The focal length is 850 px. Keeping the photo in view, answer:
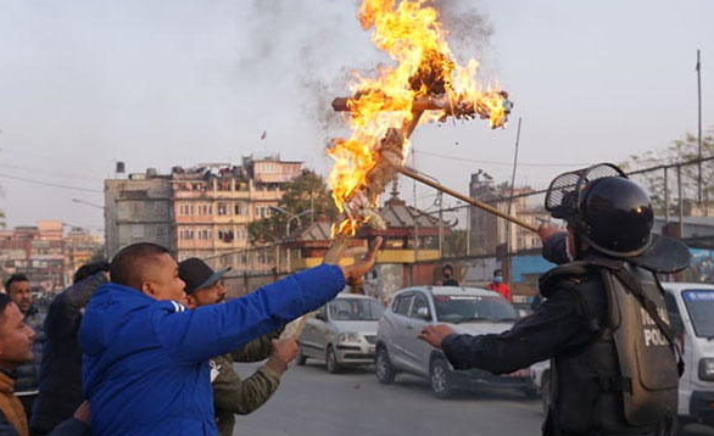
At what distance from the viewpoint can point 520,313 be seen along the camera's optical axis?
1685cm

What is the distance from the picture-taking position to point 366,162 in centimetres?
415

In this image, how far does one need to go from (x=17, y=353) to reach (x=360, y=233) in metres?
1.40

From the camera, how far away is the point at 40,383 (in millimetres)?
4132

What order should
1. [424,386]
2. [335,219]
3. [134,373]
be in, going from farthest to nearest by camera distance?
[424,386]
[335,219]
[134,373]

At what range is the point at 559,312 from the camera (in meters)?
3.18

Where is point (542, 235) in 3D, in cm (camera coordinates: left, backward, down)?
(-93, -432, 9)

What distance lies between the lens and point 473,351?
3295 mm

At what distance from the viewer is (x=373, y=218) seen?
3503 mm

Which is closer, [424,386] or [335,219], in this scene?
[335,219]

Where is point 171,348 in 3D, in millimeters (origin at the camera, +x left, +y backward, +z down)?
(567, -2560, 400)

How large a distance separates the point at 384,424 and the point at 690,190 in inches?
363

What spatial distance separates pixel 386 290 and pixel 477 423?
16.9 metres

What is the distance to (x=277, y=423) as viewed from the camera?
11042 millimetres

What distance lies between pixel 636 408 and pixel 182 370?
163 centimetres

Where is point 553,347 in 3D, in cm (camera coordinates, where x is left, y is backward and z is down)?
(-73, -317, 49)

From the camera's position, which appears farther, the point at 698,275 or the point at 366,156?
the point at 698,275

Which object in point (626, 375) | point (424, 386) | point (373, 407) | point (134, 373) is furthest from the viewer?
point (424, 386)

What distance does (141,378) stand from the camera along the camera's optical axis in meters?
2.57

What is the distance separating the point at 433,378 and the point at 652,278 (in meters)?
10.4

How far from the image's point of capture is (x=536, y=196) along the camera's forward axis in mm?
17067

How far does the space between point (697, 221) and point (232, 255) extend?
93.1 ft

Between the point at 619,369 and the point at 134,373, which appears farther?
the point at 619,369
